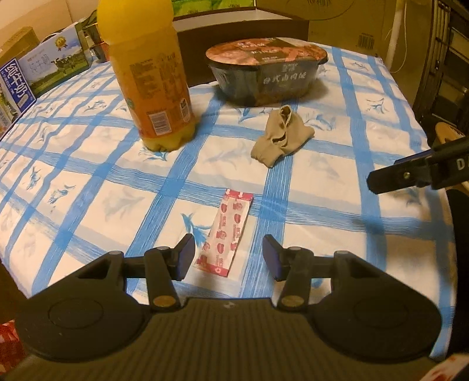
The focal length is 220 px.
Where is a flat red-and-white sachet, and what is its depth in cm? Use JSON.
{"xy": [229, 231], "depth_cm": 20.6}
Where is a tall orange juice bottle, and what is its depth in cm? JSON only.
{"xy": [152, 73], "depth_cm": 20.7}
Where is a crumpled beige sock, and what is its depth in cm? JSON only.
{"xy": [281, 138], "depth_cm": 26.5}
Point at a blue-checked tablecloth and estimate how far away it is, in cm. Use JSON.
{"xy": [88, 205], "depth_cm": 23.9}
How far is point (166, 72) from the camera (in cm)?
21.5
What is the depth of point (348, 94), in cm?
35.5
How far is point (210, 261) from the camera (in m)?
0.190
